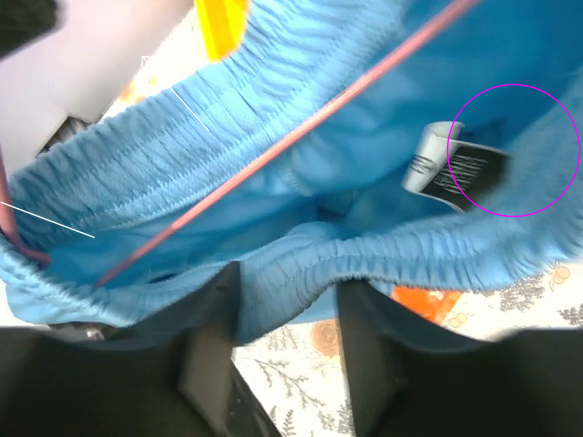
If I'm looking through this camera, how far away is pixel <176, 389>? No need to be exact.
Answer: 7 centimetres
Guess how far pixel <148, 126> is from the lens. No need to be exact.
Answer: 14 centimetres
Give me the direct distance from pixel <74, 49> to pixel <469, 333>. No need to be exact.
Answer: 61 centimetres
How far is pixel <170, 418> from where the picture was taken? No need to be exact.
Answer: 7 centimetres
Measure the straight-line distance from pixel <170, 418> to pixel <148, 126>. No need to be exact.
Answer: 11 centimetres
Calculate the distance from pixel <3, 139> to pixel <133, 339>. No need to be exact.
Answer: 63 centimetres
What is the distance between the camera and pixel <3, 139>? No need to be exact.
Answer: 53 centimetres
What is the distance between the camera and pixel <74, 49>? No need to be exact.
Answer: 49 centimetres
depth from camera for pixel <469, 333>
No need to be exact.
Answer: 34 centimetres
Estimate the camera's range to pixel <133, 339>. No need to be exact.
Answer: 7 centimetres
